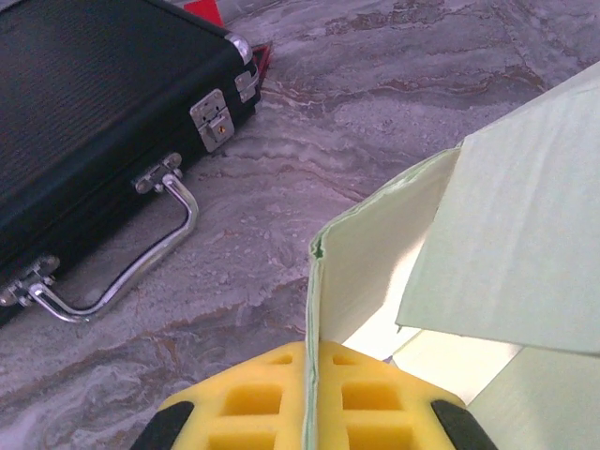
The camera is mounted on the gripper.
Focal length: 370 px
Operator: Approach-axis distance from fingertips to the metal handle near column 38, row 291, please.
Robot: 0.096 m.
Operator: Does the black case near column 103, row 77 lie closer than 0.3 m to the tips of the claw?
Robot: Yes.
Operator: Looking at this frame, should the TCP go left to align with the metal handle near column 38, row 291?
Robot: Yes.
